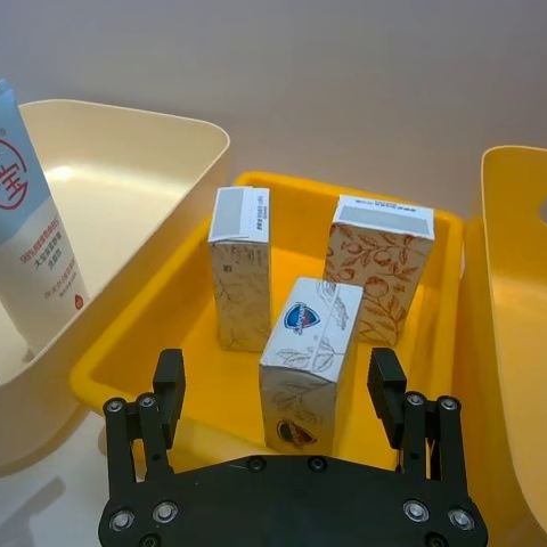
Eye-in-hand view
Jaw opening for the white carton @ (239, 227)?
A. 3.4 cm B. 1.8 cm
A

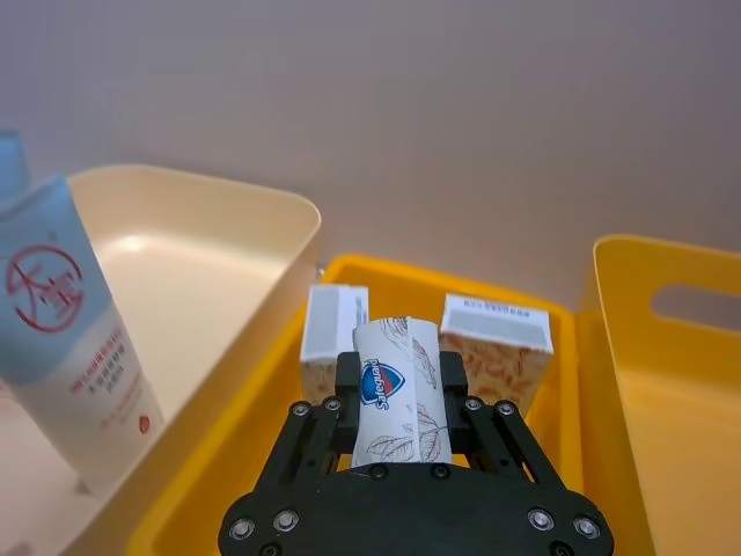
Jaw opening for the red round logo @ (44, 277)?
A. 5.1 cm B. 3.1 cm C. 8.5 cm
B

